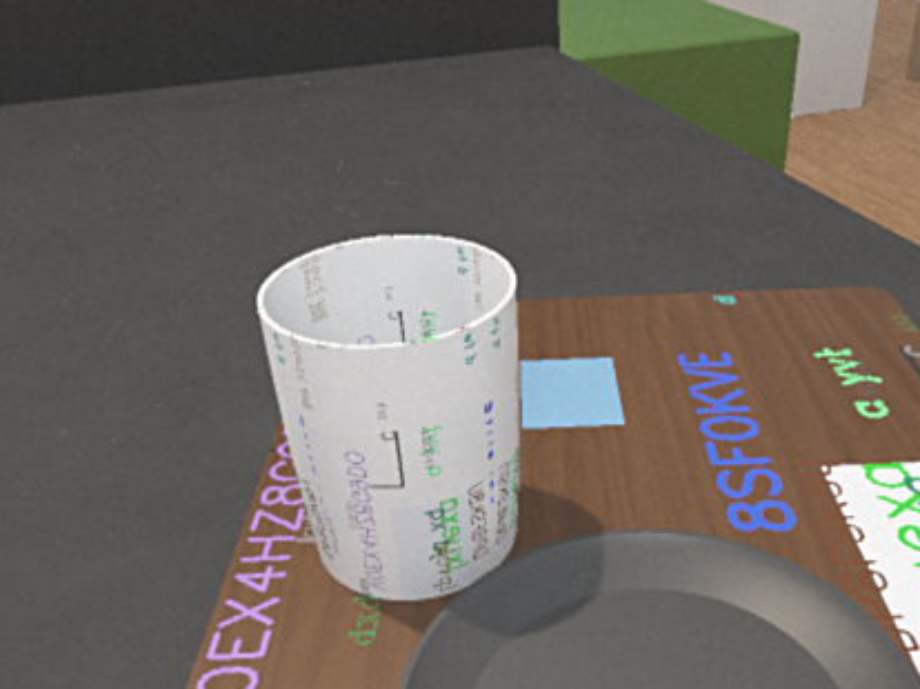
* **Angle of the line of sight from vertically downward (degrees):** 61
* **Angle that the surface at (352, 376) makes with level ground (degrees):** 90
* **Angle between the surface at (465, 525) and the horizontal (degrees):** 87
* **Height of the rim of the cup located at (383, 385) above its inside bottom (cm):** 9.2
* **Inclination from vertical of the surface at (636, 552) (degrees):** 57
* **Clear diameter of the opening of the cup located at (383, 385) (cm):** 7.5
